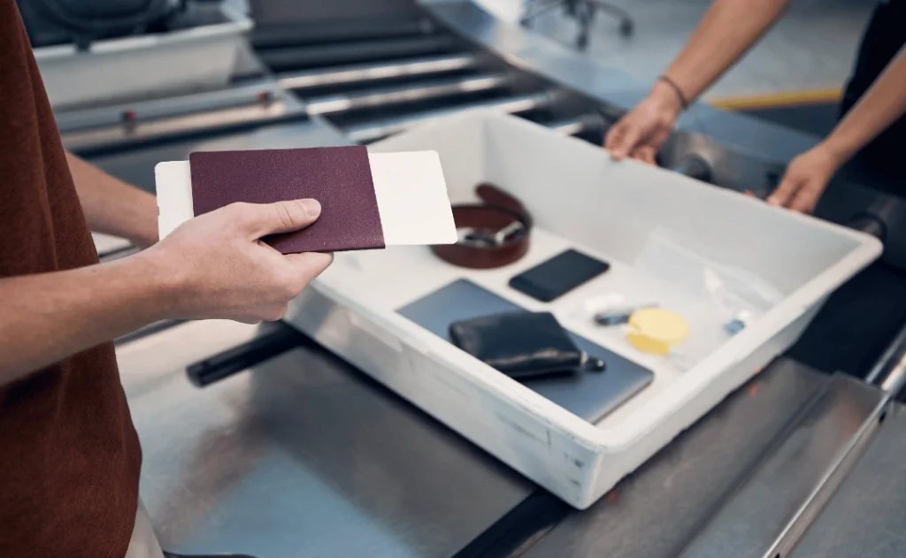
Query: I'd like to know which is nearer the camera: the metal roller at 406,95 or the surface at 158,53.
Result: The surface at 158,53
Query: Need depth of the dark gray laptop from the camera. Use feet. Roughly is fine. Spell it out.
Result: Three feet
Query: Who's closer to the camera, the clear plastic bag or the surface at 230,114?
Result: The clear plastic bag
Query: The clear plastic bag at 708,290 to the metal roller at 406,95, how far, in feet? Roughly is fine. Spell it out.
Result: Two feet
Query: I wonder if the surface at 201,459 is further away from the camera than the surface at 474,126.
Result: Nope
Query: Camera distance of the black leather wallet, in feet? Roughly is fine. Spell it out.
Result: Three feet
